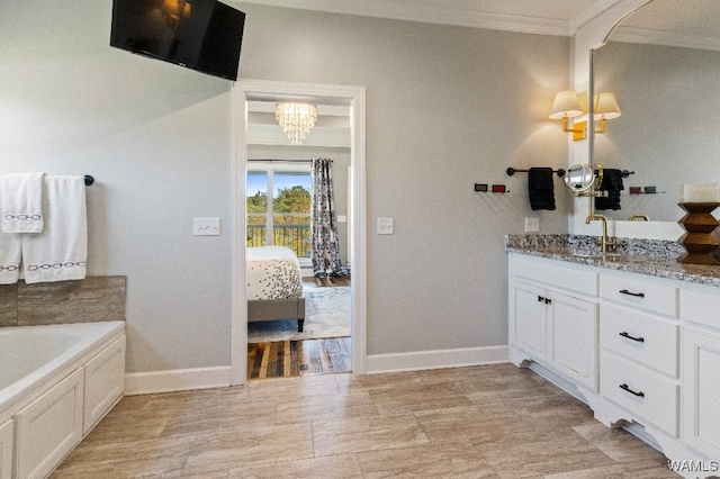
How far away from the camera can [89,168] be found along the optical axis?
2.33 meters

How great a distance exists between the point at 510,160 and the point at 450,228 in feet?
2.42

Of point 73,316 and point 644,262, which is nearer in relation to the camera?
point 644,262

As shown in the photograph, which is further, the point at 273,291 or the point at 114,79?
the point at 273,291

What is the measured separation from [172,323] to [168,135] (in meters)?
1.26

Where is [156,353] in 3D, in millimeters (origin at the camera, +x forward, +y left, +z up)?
(2434, 1364, -767)

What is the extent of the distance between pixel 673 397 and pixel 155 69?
340 cm

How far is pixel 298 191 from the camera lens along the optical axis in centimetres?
732

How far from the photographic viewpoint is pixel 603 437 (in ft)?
6.21

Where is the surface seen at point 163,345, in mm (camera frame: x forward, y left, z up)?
(2439, 1322, -716)

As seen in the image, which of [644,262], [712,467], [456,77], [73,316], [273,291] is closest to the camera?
[712,467]

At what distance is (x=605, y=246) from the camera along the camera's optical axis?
97.1 inches

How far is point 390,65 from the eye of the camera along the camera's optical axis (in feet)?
8.80

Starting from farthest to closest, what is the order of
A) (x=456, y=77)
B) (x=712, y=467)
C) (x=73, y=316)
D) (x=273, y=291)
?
(x=273, y=291) → (x=456, y=77) → (x=73, y=316) → (x=712, y=467)

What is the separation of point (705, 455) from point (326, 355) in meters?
2.33

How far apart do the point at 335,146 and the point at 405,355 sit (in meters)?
5.15

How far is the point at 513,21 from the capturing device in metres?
2.81

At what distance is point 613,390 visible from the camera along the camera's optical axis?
1949mm

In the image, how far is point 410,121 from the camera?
2713mm

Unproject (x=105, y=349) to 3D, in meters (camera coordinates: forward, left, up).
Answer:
(2.12, 1.49, -0.64)

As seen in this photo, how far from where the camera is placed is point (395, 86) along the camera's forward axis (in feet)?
8.82

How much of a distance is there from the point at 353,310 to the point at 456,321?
82cm

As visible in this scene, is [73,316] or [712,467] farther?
[73,316]
